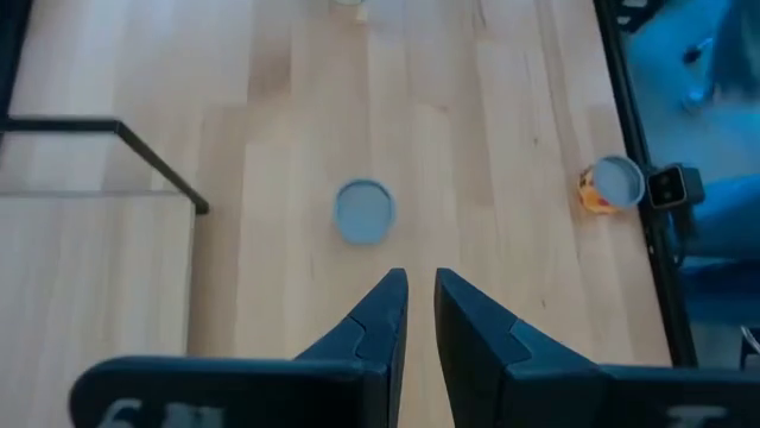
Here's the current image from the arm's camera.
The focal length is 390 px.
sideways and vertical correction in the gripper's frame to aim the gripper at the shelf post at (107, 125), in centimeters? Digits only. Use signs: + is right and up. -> [-17.9, 2.9]
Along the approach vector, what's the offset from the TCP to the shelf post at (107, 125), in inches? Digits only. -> 5.5
